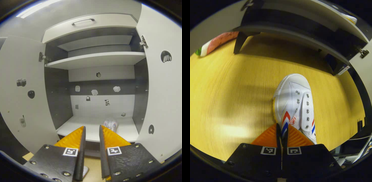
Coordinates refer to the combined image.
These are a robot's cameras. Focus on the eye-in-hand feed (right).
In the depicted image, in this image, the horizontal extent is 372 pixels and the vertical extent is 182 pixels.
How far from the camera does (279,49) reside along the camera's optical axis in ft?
1.001

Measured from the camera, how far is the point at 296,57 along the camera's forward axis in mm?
309

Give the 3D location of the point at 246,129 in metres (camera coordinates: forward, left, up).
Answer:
(0.131, 0.069, -0.085)

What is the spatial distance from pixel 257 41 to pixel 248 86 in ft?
0.941

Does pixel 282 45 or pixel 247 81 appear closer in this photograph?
pixel 247 81

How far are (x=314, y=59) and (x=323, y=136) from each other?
14.97 inches

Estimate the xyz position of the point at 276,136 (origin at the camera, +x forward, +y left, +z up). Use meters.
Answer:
(0.101, 0.006, -0.075)

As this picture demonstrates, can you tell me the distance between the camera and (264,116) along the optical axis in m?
0.157

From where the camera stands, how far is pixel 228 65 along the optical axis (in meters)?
0.193

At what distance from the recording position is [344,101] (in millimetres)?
247

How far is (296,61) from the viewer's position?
289 millimetres

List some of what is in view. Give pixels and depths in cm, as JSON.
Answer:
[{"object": "table", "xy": [221, 96], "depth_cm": 14.8}]

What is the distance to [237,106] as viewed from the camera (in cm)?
14.8

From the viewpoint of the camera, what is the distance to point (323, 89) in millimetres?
242

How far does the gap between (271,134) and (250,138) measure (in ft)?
0.182

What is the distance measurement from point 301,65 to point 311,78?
0.238 feet

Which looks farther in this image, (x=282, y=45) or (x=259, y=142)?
(x=282, y=45)
